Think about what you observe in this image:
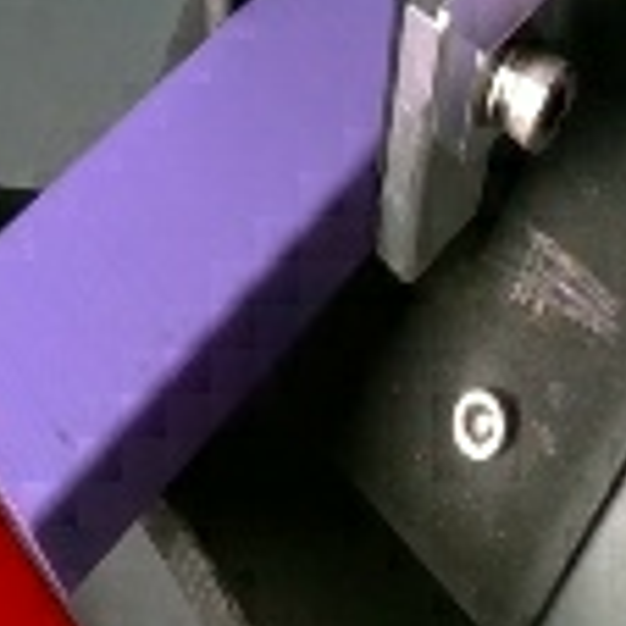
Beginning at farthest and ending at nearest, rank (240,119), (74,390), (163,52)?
(163,52) → (240,119) → (74,390)

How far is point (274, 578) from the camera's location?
135 millimetres

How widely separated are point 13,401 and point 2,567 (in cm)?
11.5

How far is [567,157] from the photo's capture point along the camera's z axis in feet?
0.502

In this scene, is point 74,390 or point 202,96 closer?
point 74,390

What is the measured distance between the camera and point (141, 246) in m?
0.140

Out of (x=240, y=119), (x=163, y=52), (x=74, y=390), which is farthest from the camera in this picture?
(x=163, y=52)

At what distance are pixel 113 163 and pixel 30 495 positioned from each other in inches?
2.00

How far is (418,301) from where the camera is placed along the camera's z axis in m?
0.167

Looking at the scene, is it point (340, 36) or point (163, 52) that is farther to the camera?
point (163, 52)

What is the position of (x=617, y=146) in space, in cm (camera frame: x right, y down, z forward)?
(5.2, -2.1, 14.9)

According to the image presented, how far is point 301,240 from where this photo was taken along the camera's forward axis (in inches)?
5.59

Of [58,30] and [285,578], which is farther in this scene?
[58,30]

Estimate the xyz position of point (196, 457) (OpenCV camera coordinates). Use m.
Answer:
(-0.020, 0.018, 0.148)

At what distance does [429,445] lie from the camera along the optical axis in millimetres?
166

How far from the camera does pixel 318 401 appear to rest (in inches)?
7.03

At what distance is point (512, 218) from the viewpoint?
0.158m

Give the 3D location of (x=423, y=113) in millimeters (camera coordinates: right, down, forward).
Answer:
(16, -22, 130)

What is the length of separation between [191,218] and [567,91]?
60 millimetres

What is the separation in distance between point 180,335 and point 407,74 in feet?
0.146

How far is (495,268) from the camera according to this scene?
16.0 centimetres

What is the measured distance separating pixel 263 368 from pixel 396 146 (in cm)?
3.7
